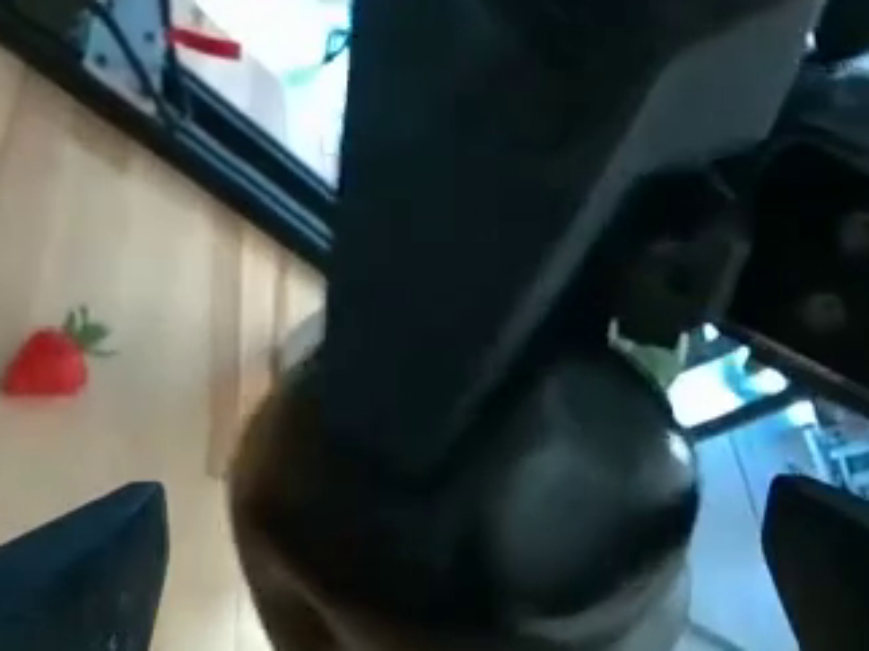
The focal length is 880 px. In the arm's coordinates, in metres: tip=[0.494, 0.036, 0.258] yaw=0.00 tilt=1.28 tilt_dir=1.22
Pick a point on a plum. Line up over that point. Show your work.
Plum: at (464, 544)
Where the gripper would land: (492, 525)
Error right in the image: about -0.016 m
Error up in the image: about -0.014 m
Image right, in the arm's axes = (cos(yaw), sin(yaw)) = (cos(0.00), sin(0.00)) = (1.000, 0.000)
Image up, in the arm's axes = (-sin(yaw), cos(yaw)) = (0.000, 1.000)
Move = error right * image right + error up * image up = -0.016 * (1.000, 0.000) + (-0.014) * (0.000, 1.000) = (-0.016, -0.014) m
Goal = tip + move = (0.494, 0.036) + (-0.016, -0.014) = (0.478, 0.022) m
Distance to move = sqrt((-0.016)^2 + (-0.014)^2) = 0.021 m
Already lined up (within 0.02 m)? 0.021 >= 0.02, so no
